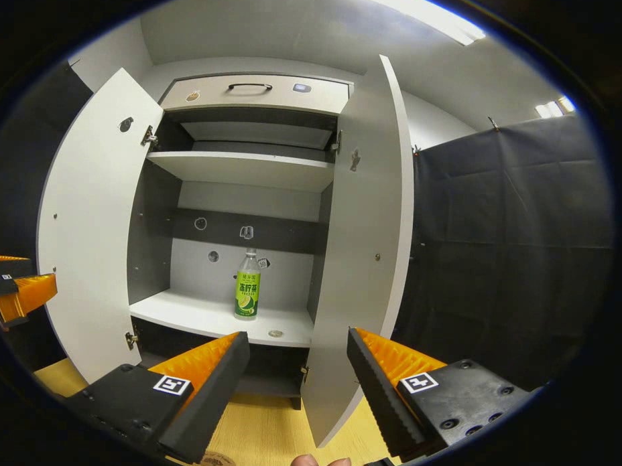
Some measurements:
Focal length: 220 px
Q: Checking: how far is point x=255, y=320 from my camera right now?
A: I'd say 52.1 centimetres.
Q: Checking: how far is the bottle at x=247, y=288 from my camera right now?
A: I'd say 50.3 centimetres.
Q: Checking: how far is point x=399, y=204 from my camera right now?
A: I'd say 19.1 centimetres.
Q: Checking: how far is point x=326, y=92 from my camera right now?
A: I'd say 45.0 centimetres.
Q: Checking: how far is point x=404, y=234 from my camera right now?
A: I'd say 18.5 centimetres.
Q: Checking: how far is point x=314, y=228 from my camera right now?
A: I'd say 74.1 centimetres.
